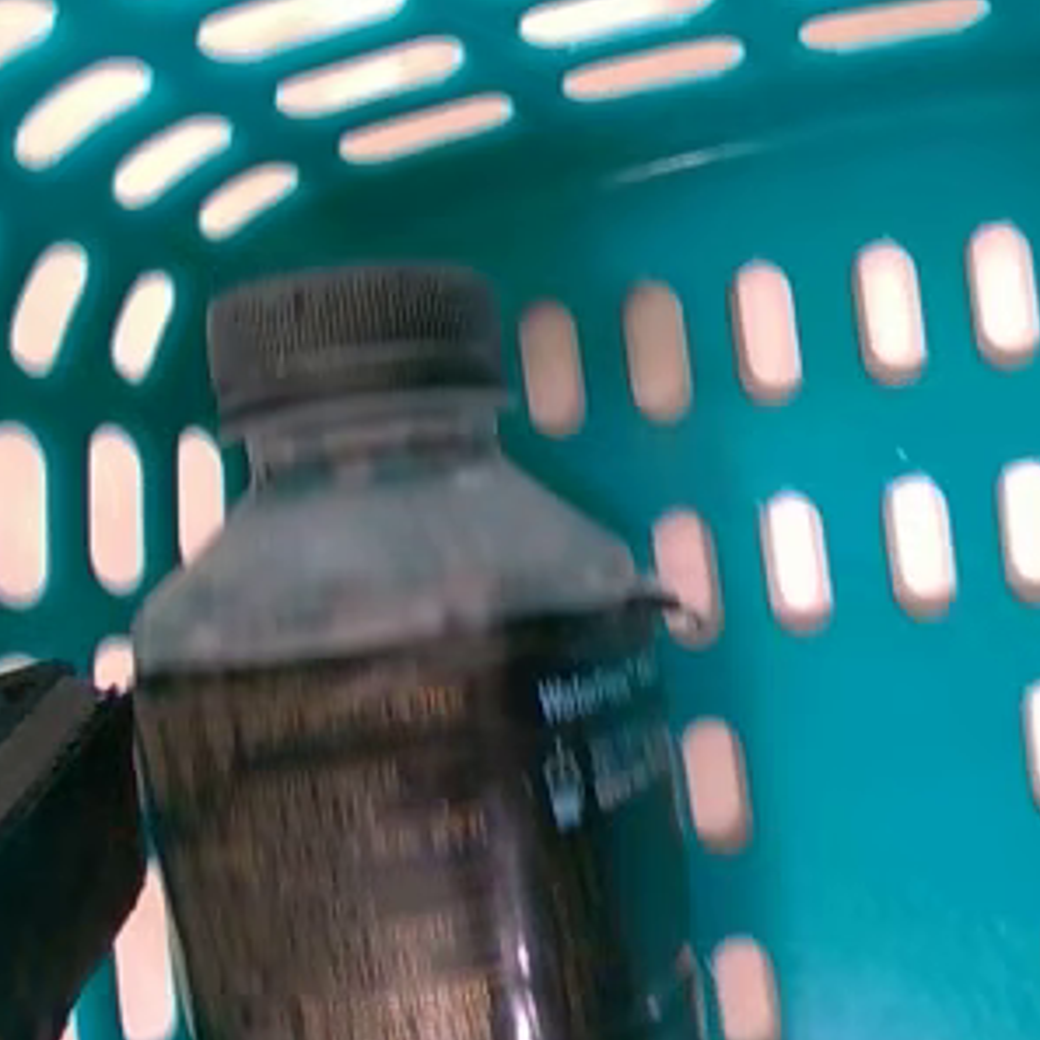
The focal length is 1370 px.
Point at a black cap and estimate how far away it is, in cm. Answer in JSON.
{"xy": [309, 337], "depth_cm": 17.7}
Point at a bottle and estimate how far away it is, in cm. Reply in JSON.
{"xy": [400, 674], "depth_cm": 16.4}
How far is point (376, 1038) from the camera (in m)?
0.168
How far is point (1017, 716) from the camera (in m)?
0.220
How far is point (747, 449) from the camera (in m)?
0.224
